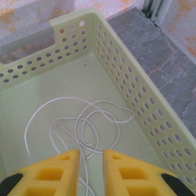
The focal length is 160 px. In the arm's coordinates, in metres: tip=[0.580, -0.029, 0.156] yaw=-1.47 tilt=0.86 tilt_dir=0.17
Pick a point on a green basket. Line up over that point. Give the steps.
Green basket: at (126, 81)
Going straight down, the gripper lands at: (98, 161)
Error right in the picture: about 0.039 m
Error up in the picture: about 0.095 m
Picture right, in the arm's axes = (cos(yaw), sin(yaw)) = (cos(-1.47), sin(-1.47)) = (0.101, -0.995)
Picture up, in the arm's axes = (-sin(yaw), cos(yaw)) = (0.995, 0.101)
Move = error right * picture right + error up * picture up = 0.039 * (0.101, -0.995) + 0.095 * (0.995, 0.101) = (0.098, -0.029) m
Target = tip + move = (0.580, -0.029) + (0.098, -0.029) = (0.678, -0.058) m
Length of the move = sqrt(0.098^2 + (-0.029)^2) = 0.102 m
Lined up already (within 0.02 m)? 0.102 >= 0.02, so no
